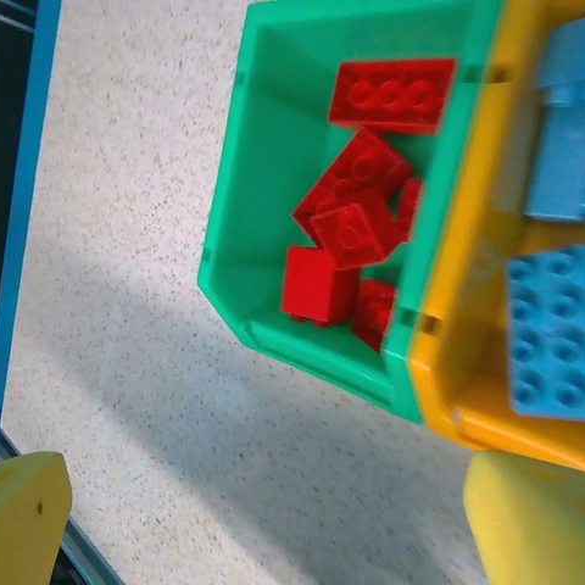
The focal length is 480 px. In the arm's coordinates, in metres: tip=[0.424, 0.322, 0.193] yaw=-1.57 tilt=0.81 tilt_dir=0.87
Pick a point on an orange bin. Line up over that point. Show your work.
Orange bin: at (466, 379)
Where the gripper would land: (478, 382)
Offset right in the image ≈ -0.004 m
Offset up in the image ≈ 0.002 m
Image right, in the arm's axes = (cos(yaw), sin(yaw)) = (cos(-1.57), sin(-1.57)) = (0.001, -1.000)
Image up, in the arm's axes = (-sin(yaw), cos(yaw)) = (1.000, 0.001)
Move = offset right × image right + offset up × image up = -0.004 × (0.001, -1.000) + 0.002 × (1.000, 0.001) = (0.002, 0.004) m
Goal = tip + move = (0.424, 0.322) + (0.002, 0.004) = (0.426, 0.326) m
Length of the move = √(0.002² + 0.004²) = 0.004 m
Lined up before moving (within 0.02 m)? 0.004 < 0.02, so yes
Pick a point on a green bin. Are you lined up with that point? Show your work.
Green bin: at (276, 145)
Where the gripper would land: (478, 382)
Offset right in the image ≈ -0.093 m
Offset up in the image ≈ 0.121 m
Image right, in the arm's axes = (cos(yaw), sin(yaw)) = (cos(-1.57), sin(-1.57)) = (0.001, -1.000)
Image up, in the arm's axes = (-sin(yaw), cos(yaw)) = (1.000, 0.001)
Move = offset right × image right + offset up × image up = -0.093 × (0.001, -1.000) + 0.121 × (1.000, 0.001) = (0.121, 0.093) m
Goal = tip + move = (0.424, 0.322) + (0.121, 0.093) = (0.545, 0.415) m
Length of the move = √(0.121² + 0.093²) = 0.153 m
Lined up (within 0.02 m)? 0.153 ≥ 0.02, so no
